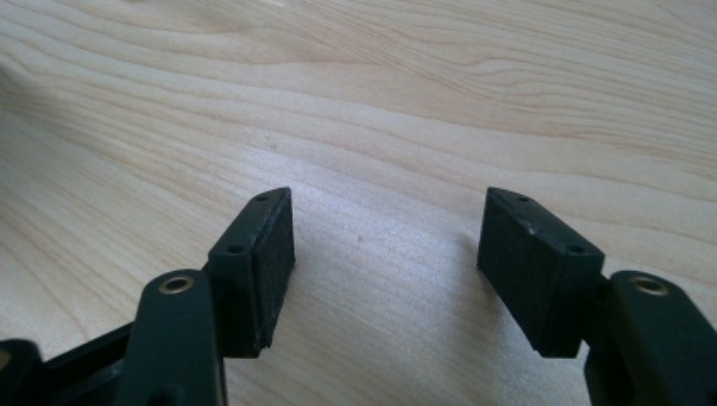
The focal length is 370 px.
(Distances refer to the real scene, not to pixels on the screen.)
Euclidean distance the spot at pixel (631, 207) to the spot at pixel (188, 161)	15.2 centimeters
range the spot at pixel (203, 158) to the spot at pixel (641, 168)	15.6 centimeters
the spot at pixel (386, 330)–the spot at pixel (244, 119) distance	9.2 centimeters
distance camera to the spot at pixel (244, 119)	13.9 centimeters
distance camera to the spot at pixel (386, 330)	10.1 centimeters
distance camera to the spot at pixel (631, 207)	12.2 centimeters
